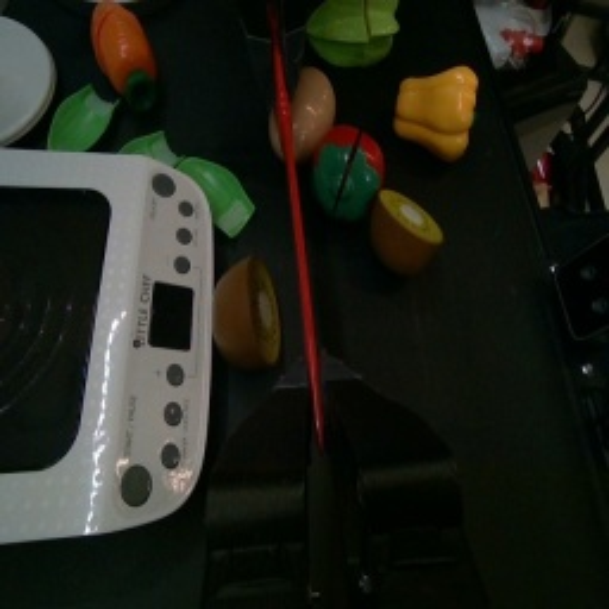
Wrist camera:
Camera distance of point (248, 519) in cm? Reply in plain English. Roughly 6.9 centimetres.
